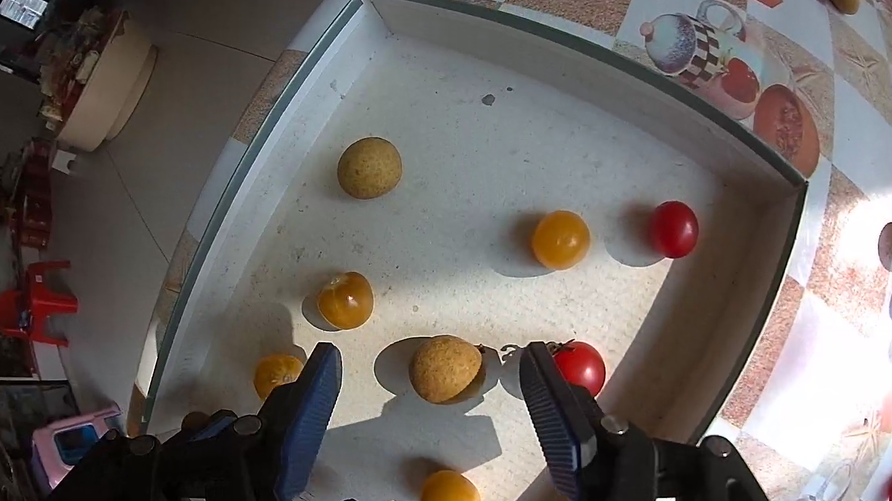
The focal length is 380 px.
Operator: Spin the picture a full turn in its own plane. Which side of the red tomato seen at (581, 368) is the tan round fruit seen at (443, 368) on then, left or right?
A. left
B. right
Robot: A
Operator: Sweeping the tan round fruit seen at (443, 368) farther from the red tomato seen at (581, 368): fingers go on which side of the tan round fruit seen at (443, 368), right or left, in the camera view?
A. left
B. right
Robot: B
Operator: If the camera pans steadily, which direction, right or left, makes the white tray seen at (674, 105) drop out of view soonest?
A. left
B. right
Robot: A
